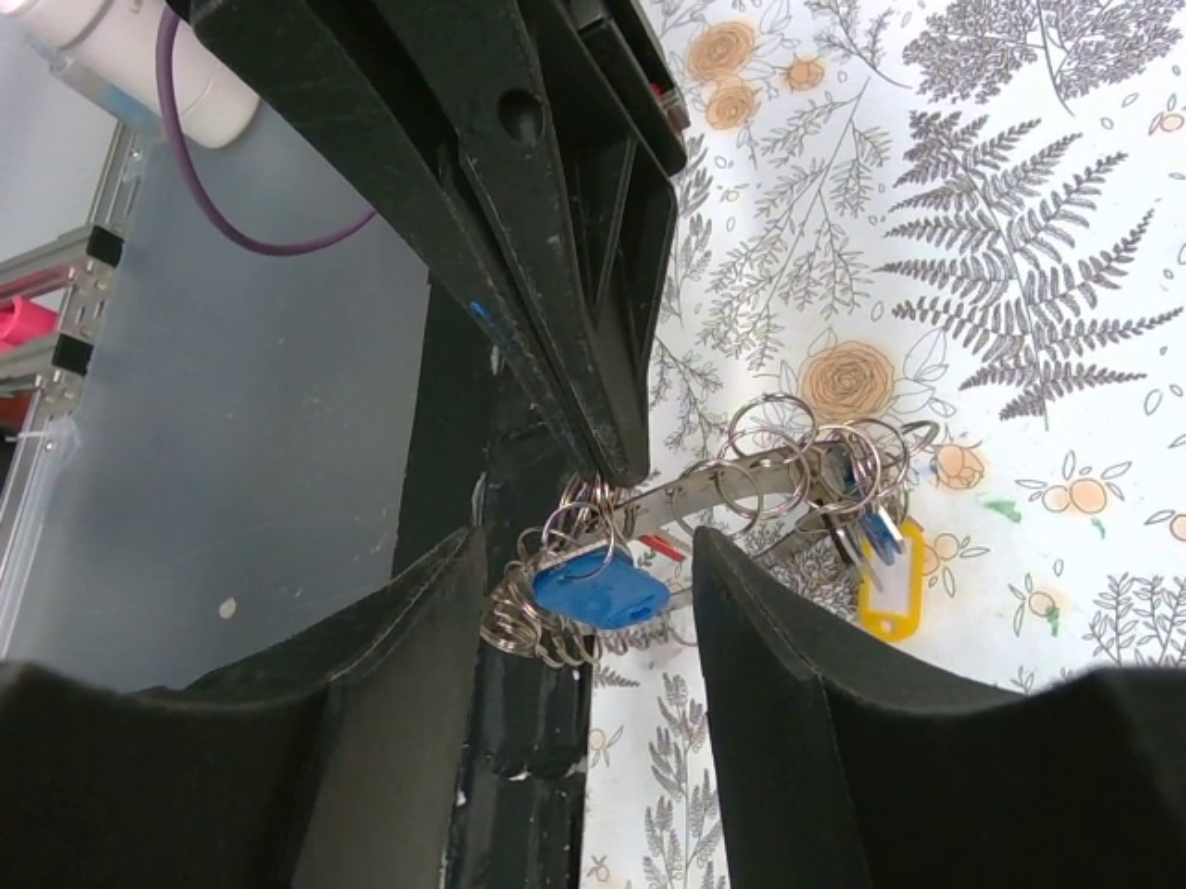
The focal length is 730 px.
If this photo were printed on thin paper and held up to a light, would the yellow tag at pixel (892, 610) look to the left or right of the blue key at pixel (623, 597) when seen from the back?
left
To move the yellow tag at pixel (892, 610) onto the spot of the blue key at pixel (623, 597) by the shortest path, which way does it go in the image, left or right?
left
